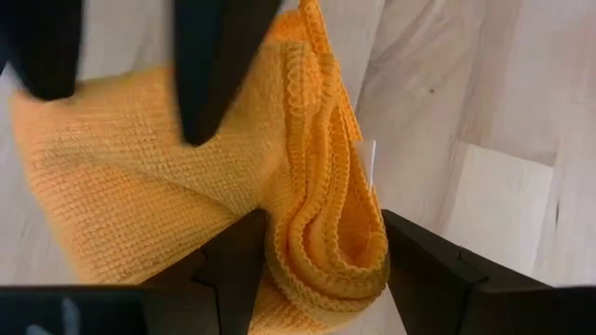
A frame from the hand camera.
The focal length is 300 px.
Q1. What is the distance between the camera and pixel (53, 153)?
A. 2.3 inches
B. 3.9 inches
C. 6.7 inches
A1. B.

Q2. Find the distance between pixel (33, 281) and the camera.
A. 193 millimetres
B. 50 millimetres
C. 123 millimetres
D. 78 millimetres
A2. C.

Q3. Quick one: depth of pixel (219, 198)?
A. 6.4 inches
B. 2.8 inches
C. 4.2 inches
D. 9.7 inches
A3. C.

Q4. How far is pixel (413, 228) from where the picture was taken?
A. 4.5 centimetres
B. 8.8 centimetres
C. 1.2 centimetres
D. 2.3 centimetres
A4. B.

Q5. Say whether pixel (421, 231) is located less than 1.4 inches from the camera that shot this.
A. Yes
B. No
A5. B.

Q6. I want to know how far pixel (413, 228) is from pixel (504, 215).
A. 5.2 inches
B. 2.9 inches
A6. B.

